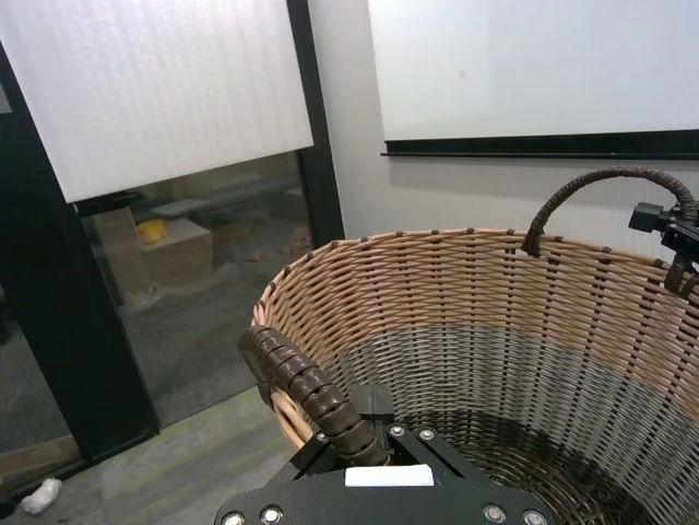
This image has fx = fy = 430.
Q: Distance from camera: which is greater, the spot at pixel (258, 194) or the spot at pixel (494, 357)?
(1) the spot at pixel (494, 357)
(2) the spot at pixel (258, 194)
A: 2
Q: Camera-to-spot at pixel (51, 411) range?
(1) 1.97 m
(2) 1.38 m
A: 2
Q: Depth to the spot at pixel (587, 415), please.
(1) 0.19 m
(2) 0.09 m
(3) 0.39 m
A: 3
